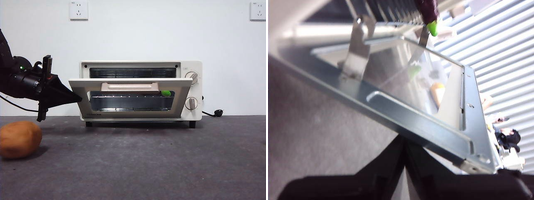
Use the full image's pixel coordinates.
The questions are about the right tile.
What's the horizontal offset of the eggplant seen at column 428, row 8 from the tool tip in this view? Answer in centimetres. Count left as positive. -3.7
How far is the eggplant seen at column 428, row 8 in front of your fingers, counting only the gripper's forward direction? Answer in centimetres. 21.6
